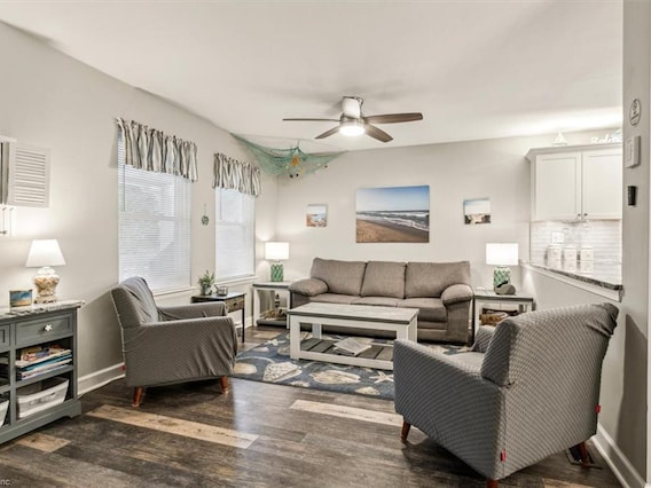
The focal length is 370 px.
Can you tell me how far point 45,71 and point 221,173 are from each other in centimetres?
212

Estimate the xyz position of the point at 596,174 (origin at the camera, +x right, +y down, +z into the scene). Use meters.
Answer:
(3.15, -0.81, 4.23)

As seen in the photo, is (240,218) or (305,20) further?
(240,218)

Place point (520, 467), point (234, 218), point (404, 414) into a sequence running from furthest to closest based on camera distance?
point (234, 218), point (404, 414), point (520, 467)

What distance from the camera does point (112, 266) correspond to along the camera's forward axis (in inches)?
132

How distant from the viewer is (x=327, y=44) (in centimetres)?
269

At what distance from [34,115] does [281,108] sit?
6.85 ft

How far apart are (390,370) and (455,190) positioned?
9.71 feet

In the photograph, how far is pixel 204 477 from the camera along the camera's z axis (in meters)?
1.94

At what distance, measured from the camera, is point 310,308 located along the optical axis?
156 inches

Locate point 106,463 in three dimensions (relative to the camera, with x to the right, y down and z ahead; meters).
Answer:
(-1.20, 1.20, 2.08)

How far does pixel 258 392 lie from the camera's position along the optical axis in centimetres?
301

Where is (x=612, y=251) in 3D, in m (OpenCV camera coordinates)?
(3.50, 0.09, 4.42)

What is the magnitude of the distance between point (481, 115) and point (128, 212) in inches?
150

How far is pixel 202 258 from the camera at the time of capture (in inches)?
176

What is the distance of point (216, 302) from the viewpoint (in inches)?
143

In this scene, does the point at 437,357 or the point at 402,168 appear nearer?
the point at 437,357

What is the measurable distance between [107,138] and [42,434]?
2.30m

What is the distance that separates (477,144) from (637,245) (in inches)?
149

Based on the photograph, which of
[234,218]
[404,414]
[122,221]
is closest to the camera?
[404,414]

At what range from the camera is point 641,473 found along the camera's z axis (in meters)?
1.65

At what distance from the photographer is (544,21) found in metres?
2.35

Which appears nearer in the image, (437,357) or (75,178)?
(437,357)
